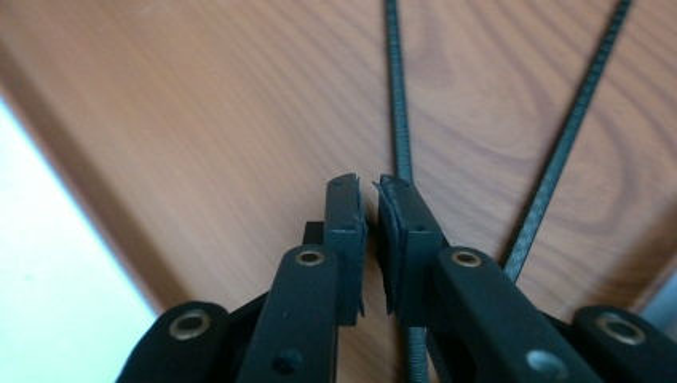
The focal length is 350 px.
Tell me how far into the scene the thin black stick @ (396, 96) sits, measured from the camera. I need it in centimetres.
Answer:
I'd say 12.3 centimetres.
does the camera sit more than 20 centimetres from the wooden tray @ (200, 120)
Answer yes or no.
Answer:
No.
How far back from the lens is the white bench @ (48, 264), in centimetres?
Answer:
Roughly 11.0 centimetres.
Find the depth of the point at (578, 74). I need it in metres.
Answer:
0.128 metres, roughly.
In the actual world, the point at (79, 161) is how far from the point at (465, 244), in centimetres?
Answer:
Estimated: 13.1 centimetres.
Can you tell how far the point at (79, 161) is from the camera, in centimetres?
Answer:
The depth is 11.5 centimetres.
